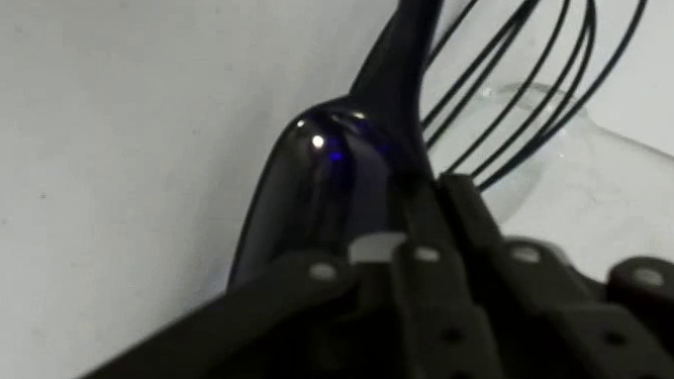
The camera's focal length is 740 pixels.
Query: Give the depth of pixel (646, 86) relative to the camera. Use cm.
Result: 34.6
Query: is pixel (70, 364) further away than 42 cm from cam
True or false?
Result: false
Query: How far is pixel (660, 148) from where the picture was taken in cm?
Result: 38.5
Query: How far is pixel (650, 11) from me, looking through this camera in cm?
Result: 31.7
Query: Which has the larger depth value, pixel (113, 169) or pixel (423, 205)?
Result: pixel (113, 169)
